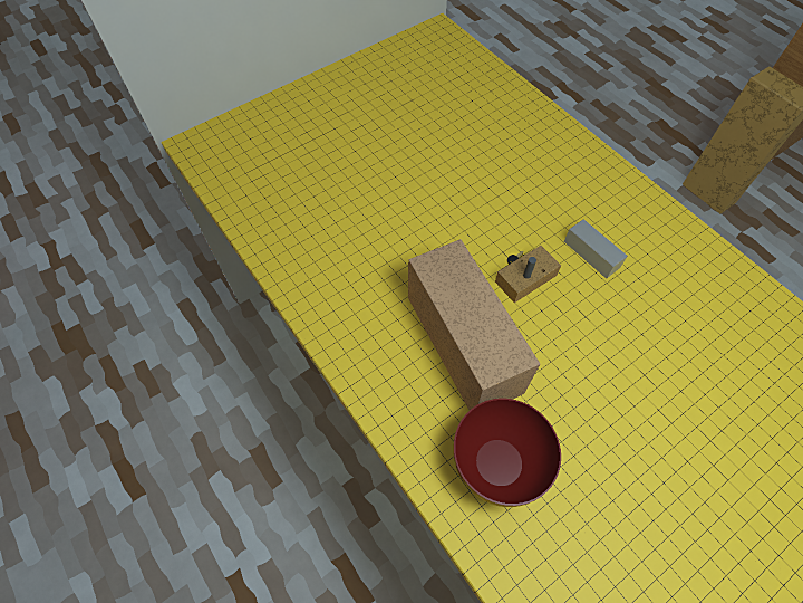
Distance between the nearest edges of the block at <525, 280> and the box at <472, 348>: 67 millimetres
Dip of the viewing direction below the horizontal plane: 60°
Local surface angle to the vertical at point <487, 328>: 90°
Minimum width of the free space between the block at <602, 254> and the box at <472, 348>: 238 millimetres
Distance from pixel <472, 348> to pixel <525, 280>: 237 millimetres
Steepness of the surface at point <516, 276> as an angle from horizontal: 1°
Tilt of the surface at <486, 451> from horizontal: 1°
